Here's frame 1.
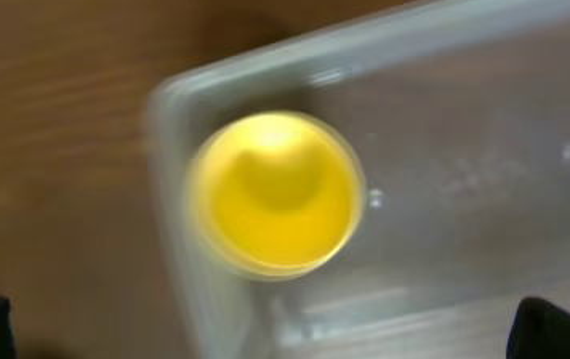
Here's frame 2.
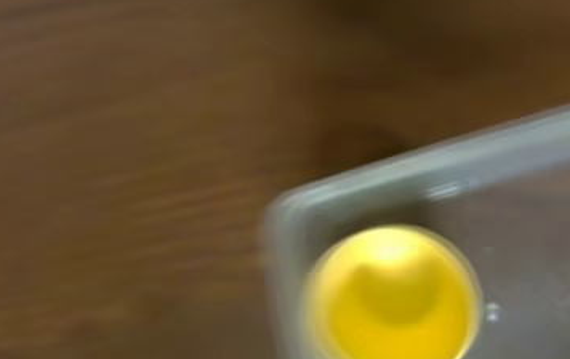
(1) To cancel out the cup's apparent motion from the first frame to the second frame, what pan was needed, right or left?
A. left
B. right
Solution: B
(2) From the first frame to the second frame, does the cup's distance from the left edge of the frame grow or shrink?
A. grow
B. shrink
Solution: A
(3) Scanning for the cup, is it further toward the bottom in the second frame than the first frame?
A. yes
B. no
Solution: A
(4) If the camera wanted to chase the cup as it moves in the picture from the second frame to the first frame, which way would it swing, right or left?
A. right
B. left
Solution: B
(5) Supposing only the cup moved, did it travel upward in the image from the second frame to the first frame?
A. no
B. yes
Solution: B
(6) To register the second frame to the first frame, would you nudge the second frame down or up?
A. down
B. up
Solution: B
